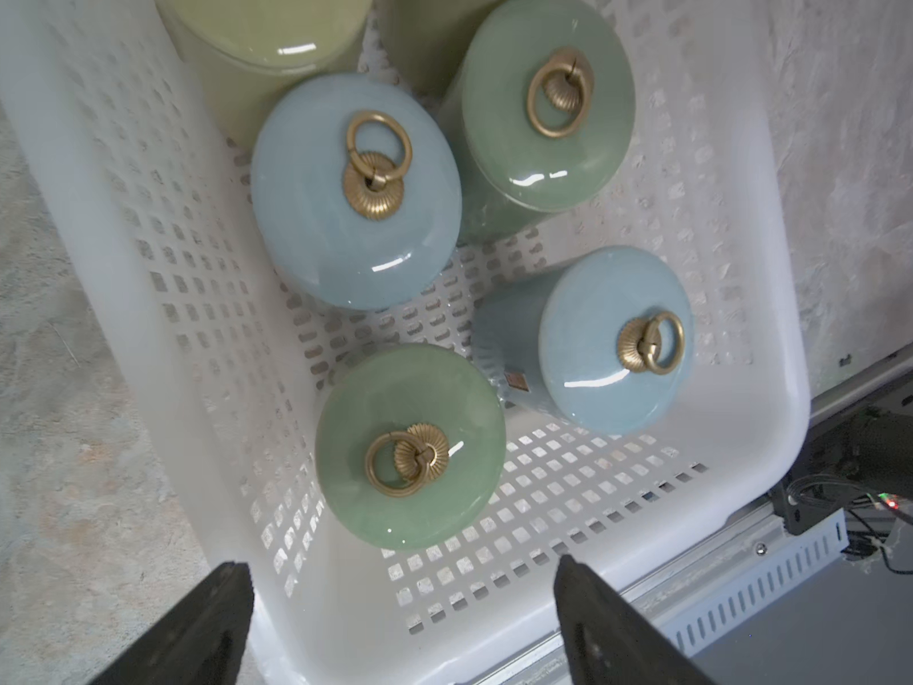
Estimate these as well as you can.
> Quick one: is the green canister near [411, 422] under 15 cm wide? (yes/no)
Yes.
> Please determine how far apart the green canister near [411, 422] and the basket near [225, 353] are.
~7.9 cm.
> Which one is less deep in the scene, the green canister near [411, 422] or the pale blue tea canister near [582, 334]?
The green canister.
